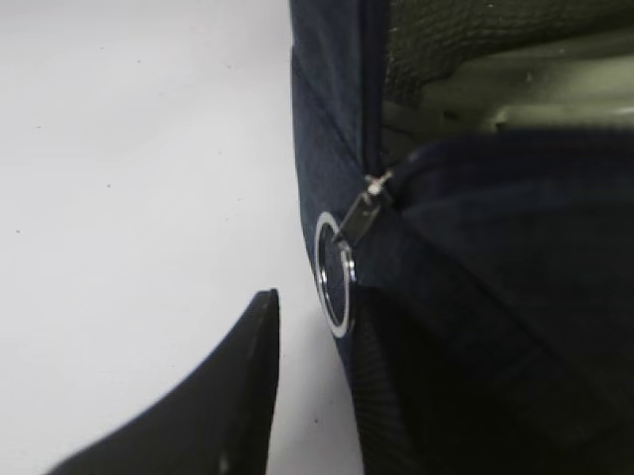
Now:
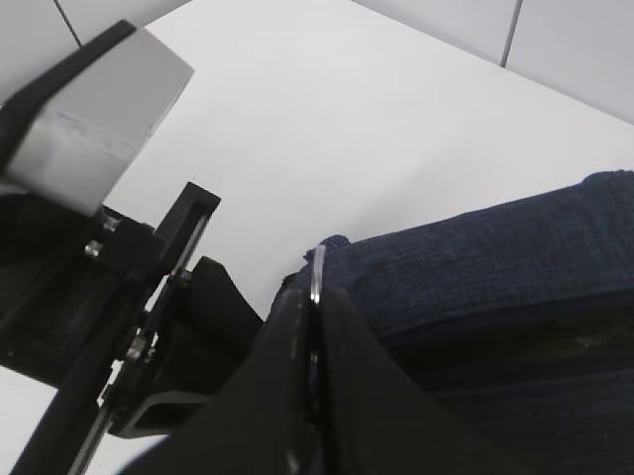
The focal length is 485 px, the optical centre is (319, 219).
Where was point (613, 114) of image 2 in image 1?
out of view
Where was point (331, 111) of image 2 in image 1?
out of view
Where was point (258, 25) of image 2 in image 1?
out of view
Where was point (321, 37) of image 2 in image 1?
out of view
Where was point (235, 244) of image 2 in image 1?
out of view
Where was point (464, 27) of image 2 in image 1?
out of view
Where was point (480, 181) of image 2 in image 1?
out of view
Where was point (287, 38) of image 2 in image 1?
out of view
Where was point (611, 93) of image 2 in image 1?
out of view
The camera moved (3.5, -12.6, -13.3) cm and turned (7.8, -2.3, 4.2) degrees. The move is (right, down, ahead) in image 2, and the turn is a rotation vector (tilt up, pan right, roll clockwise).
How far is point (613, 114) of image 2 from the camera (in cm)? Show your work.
Match in image 1: out of view, so can't triangulate
Estimated depth: about 48.3 cm
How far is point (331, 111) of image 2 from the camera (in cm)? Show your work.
Match in image 1: out of view, so can't triangulate
Estimated depth: about 53.9 cm
